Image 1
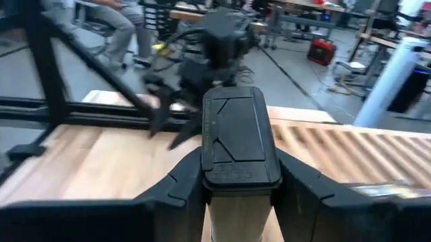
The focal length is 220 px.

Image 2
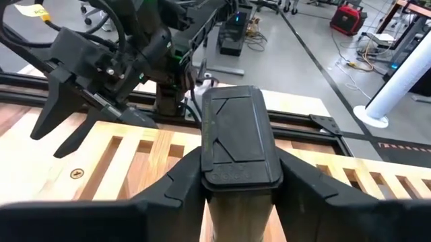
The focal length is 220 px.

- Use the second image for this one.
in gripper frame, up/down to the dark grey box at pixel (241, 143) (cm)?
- Aligning the fingers with the dark grey box at pixel (241, 143), as seen in the wrist camera, takes a vertical move of 1.6 cm up.
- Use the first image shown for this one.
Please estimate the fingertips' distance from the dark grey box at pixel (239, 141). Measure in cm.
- Measured from the fingertips, the dark grey box at pixel (239, 141) is 2.3 cm away.
